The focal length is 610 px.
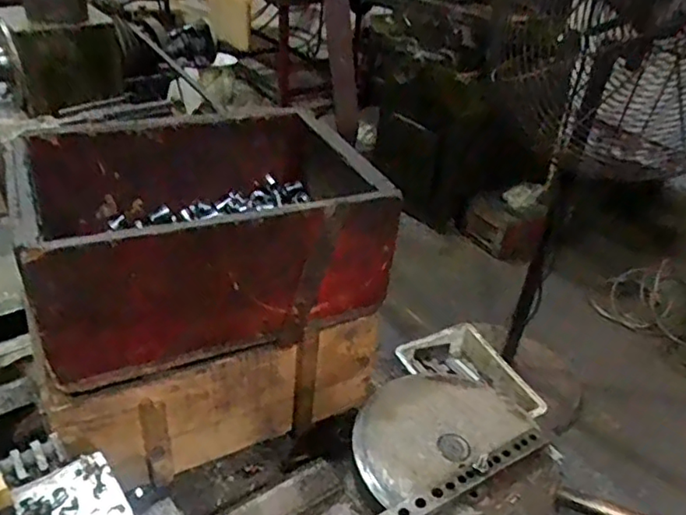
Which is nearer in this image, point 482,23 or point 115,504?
point 115,504

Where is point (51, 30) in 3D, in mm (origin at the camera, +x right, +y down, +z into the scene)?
(-519, -404, 1093)

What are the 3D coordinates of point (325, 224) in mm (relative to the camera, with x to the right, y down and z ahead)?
(-17, -31, 586)

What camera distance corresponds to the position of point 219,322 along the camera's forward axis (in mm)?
595

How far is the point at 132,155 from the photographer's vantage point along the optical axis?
70.0 cm

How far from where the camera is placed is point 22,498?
1.441 ft

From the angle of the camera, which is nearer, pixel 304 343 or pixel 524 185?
pixel 304 343

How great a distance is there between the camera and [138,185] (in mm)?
721

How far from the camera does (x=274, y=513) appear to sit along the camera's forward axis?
0.529m

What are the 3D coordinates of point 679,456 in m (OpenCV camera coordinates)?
(0.958, 0.568, 1.717)

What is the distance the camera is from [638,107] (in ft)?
4.104

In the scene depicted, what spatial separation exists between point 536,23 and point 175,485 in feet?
6.200

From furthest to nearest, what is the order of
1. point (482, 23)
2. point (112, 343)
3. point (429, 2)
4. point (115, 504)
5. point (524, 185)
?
1. point (524, 185)
2. point (429, 2)
3. point (482, 23)
4. point (112, 343)
5. point (115, 504)

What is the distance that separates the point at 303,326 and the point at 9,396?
1.367 feet

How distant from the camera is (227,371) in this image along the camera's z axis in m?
0.639

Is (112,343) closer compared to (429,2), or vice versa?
(112,343)

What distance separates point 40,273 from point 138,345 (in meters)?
0.117

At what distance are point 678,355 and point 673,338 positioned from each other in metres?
0.060

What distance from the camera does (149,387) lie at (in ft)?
1.952

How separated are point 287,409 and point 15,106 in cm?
89.9

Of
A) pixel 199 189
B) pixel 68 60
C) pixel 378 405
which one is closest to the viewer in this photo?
pixel 378 405

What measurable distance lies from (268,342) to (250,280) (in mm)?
92

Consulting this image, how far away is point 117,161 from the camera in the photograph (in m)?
0.696
